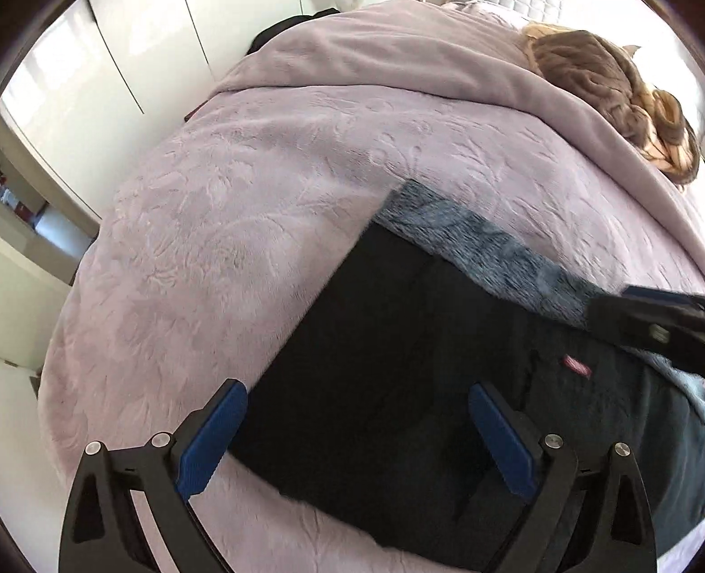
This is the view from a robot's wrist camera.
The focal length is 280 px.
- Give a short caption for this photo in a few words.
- Black garment on a pink bedspread
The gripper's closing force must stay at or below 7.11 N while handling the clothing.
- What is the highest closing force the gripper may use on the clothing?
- The gripper may use a closing force of at most 7.11 N.
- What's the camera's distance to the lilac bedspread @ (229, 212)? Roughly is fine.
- Somewhere near 0.16m.
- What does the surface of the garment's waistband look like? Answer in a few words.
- Mottled grey with a swirly pattern
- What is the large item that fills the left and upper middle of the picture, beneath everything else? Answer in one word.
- Bedspread
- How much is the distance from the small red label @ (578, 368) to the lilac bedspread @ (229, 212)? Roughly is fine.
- Estimated: 0.23m.
